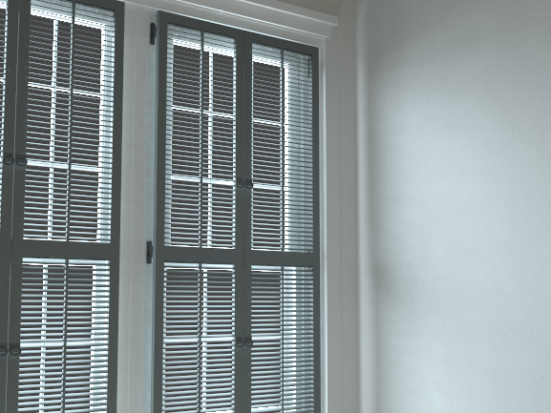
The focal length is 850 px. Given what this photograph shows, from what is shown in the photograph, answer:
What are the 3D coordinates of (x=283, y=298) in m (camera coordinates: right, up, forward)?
(0.03, -0.40, 3.71)

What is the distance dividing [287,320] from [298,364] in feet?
0.68

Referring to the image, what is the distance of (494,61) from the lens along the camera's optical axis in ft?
11.4

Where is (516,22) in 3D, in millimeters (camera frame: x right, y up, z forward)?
(953, 731, 3401)

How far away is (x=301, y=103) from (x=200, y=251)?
37.0 inches

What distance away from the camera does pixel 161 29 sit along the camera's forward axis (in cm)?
344

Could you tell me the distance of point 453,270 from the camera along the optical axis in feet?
11.7

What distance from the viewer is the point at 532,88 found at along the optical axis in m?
3.32

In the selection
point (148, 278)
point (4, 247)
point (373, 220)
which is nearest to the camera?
point (4, 247)

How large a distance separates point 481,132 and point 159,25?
4.54 feet

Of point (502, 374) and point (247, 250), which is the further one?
point (247, 250)

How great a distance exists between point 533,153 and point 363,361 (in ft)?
4.16

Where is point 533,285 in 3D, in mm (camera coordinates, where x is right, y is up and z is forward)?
(978, -301, 3257)

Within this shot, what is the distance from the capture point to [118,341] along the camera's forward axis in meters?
3.26

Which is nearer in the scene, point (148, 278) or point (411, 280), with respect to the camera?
point (148, 278)

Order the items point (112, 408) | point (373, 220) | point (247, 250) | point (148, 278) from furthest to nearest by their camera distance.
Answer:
point (373, 220), point (247, 250), point (148, 278), point (112, 408)

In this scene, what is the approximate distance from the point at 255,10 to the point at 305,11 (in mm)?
273

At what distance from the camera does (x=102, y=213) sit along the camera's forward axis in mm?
3206

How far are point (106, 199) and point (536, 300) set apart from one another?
1.69 metres

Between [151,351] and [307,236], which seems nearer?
[151,351]

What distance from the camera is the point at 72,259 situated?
3.21 meters

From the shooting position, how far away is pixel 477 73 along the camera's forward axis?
3.53m

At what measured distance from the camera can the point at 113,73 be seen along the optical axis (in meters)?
3.29
